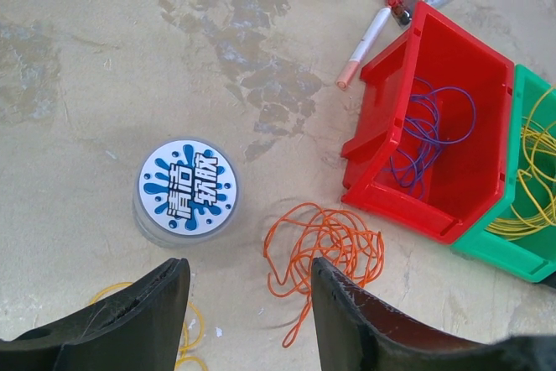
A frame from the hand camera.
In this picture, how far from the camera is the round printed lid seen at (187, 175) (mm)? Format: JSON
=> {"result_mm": 218}
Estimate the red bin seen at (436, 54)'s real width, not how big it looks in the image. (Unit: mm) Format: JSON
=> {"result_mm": 136}
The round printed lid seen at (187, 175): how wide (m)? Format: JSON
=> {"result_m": 0.058}
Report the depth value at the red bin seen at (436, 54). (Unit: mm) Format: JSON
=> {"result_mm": 342}
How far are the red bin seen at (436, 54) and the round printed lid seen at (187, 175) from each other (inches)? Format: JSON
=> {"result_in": 10.8}
